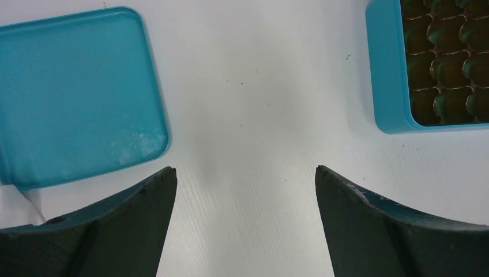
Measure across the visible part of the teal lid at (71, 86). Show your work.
Physical span: about 19.5 cm
Edge pixels: (59, 16), (88, 178)
Span in the image = sqrt((88 - 59)^2 + (178 - 16)^2) = 165 px
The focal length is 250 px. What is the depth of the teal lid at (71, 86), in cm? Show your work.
Distance from the camera = focal length * physical span / span in the image = 250 * 19.5 / 165 = 29.5 cm
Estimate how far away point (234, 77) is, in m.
0.309
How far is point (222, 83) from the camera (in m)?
0.307
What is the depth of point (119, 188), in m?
0.292
